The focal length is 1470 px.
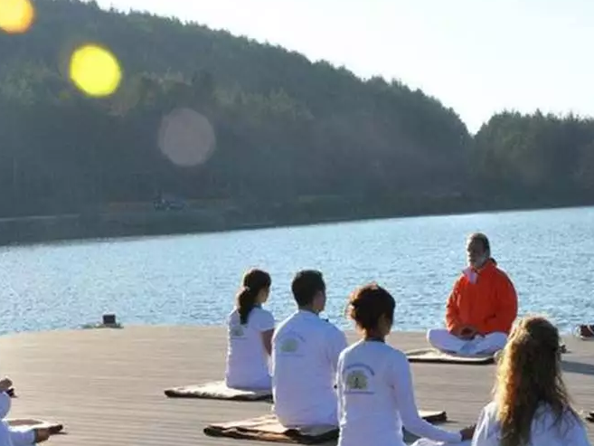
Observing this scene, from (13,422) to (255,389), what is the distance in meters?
2.45

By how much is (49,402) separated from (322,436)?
3443 mm

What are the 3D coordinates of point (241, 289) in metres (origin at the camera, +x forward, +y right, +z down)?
(9.81, -0.37, 0.44)

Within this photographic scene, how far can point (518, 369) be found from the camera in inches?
175

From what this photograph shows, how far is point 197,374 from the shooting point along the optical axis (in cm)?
1271

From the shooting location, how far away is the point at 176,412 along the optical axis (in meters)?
10.2

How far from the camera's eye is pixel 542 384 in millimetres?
4458

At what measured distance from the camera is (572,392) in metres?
10.3

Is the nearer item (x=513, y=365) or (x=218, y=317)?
(x=513, y=365)

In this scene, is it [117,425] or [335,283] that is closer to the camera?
[117,425]

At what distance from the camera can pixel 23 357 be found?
592 inches

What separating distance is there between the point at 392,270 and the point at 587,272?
6.91 meters

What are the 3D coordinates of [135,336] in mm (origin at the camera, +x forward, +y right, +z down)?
(16940, -1856, 1298)

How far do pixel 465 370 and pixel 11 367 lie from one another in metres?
4.62

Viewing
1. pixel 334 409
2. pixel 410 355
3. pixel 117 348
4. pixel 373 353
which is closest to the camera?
pixel 373 353

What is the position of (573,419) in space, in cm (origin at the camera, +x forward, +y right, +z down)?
(450, 85, 61)

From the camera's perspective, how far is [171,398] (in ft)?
36.1

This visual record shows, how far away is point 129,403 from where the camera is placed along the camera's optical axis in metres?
10.9

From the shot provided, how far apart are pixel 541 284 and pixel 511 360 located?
33807 mm

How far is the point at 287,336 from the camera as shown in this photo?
27.4 ft

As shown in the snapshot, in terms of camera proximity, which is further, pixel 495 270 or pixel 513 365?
pixel 495 270

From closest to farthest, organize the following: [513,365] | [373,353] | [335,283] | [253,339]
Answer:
[513,365], [373,353], [253,339], [335,283]

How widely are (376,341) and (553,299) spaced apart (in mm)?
26248
